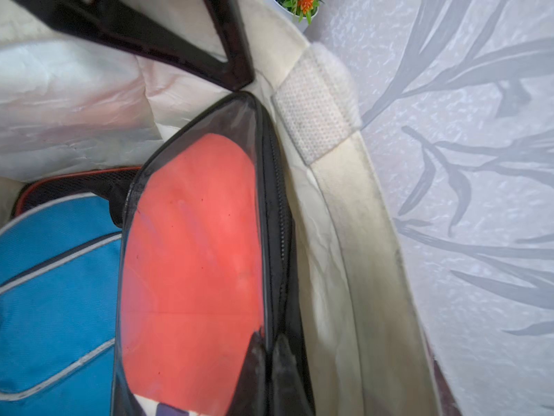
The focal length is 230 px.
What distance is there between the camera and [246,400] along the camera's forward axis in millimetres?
62

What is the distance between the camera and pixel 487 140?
38.1 cm

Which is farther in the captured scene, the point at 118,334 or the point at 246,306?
the point at 118,334

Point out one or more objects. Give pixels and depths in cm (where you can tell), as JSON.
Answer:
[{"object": "clear-fronted black case", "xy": [274, 201]}, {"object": "thick cream handle", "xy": [315, 107], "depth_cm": 10.2}, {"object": "red-faced paddle", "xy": [193, 252], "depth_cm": 13.2}]

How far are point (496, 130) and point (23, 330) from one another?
59.8 centimetres

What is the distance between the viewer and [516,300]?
0.411 m

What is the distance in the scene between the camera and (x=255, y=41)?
0.100 m

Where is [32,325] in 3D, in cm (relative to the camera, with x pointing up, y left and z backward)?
(-8.7, 19.5, -17.4)

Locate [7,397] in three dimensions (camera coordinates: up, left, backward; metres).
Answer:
(-0.132, 0.202, -0.163)

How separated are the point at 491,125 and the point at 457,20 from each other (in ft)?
0.508

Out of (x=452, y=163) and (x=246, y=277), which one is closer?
(x=246, y=277)

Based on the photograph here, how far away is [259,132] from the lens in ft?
0.369

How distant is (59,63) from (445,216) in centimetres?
55.0

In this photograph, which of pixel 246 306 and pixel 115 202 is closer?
pixel 246 306

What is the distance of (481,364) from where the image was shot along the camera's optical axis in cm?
48.1

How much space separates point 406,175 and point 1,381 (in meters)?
0.600

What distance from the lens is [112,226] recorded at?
0.702 ft

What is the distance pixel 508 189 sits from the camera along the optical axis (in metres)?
0.379
